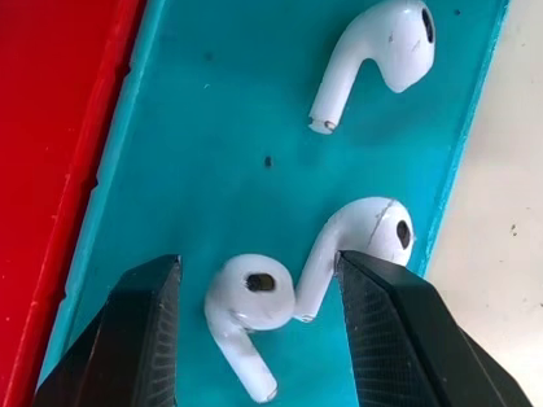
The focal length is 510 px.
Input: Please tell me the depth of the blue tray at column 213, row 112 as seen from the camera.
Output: ~10.9 cm
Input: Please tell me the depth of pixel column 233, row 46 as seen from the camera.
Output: ~11.0 cm
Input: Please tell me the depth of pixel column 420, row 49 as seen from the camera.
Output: ~11.2 cm
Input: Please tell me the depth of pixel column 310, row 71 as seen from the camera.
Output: ~11.6 cm
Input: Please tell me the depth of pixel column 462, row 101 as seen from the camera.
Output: ~12.7 cm
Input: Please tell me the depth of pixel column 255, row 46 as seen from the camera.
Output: ~11.1 cm
